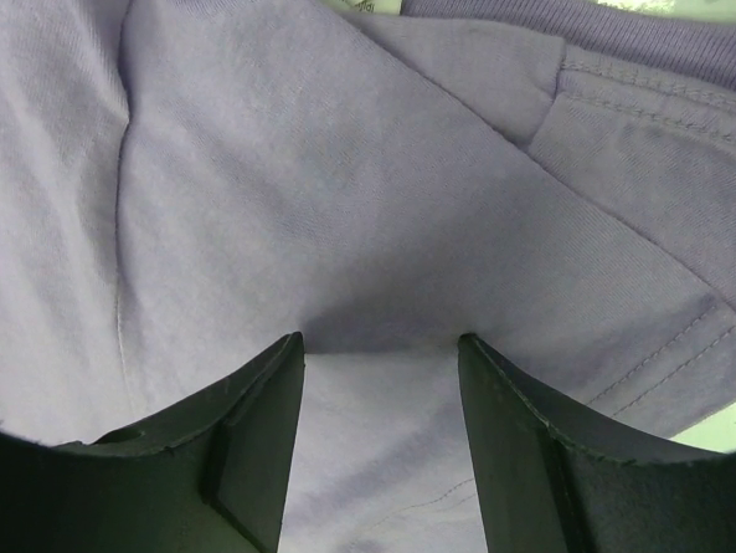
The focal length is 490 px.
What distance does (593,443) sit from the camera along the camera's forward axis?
0.066 metres

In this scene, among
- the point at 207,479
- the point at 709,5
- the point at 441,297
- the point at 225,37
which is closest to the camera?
the point at 207,479

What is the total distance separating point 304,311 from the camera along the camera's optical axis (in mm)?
158

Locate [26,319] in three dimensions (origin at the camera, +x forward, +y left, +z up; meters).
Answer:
(0.188, 0.130, -0.017)

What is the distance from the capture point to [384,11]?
11.3cm

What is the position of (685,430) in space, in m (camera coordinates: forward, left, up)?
(0.143, -0.096, -0.047)

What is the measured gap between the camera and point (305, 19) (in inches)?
4.55

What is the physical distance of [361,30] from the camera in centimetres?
11.5

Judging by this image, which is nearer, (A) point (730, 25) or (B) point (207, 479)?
(B) point (207, 479)

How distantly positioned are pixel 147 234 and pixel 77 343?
62mm

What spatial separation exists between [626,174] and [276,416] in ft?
0.338

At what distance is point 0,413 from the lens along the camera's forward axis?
222 millimetres

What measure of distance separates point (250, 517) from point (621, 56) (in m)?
0.122

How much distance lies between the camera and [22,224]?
16.6 centimetres

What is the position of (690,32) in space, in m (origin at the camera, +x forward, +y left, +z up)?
(0.101, -0.068, 0.052)

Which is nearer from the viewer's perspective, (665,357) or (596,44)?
(596,44)

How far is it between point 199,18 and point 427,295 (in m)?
0.094

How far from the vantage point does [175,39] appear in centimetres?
12.8

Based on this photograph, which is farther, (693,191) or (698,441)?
(698,441)

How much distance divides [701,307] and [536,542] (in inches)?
3.53

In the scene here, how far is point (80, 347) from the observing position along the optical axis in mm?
188

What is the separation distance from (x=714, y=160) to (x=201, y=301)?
0.500 ft

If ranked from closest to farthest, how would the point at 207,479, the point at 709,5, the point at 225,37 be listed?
the point at 207,479 → the point at 709,5 → the point at 225,37
